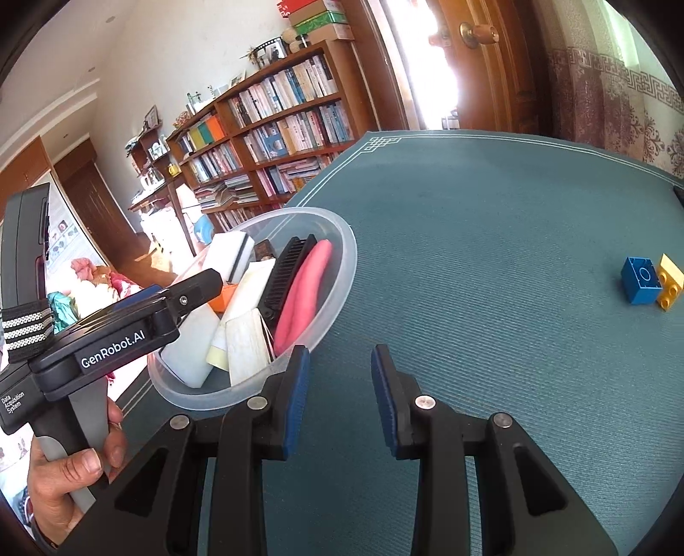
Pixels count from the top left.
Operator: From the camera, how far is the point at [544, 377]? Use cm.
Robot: 11.0 cm
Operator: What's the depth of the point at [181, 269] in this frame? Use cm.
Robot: 211.7 cm
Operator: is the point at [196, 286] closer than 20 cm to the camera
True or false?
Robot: true
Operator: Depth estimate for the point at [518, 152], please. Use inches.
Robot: 11.2 in
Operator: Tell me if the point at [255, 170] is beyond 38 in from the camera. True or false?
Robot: true
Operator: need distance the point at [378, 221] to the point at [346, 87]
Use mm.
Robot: 979 mm
